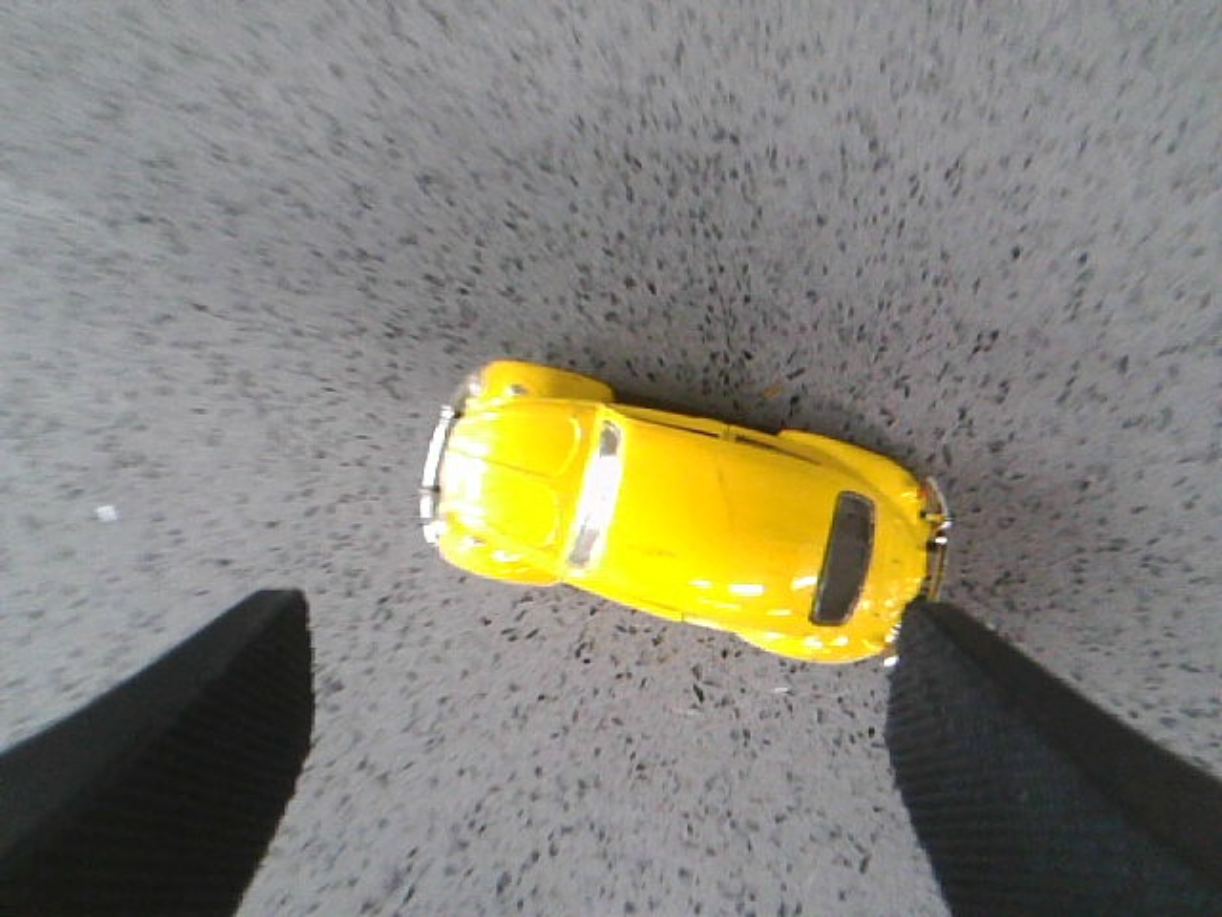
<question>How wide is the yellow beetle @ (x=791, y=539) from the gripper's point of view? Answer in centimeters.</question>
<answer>roughly 4.0 centimeters</answer>
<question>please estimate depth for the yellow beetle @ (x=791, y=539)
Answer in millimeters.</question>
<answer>Roughly 175 millimeters from the viewpoint.</answer>
